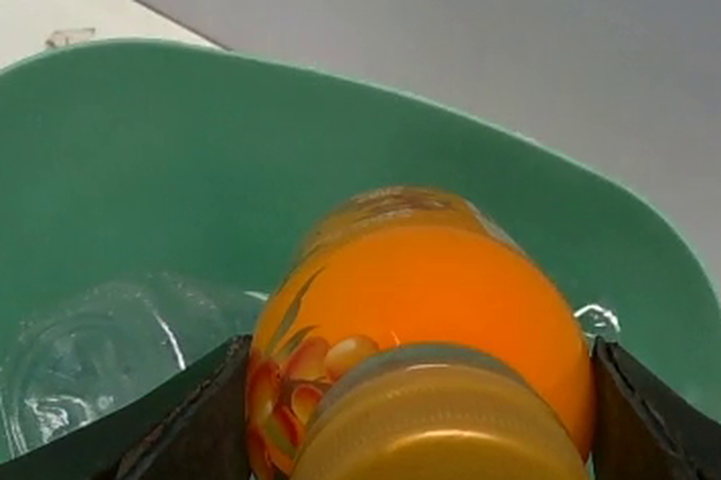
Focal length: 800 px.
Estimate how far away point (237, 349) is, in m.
0.136
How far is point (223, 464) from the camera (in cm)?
11.8
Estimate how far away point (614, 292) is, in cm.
22.6
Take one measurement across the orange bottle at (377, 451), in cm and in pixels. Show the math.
True span ≈ 5.5 cm
Endpoints: (251, 461), (590, 435)
Span in the image = √((590 - 251)² + (461 - 435)²) = 340 px
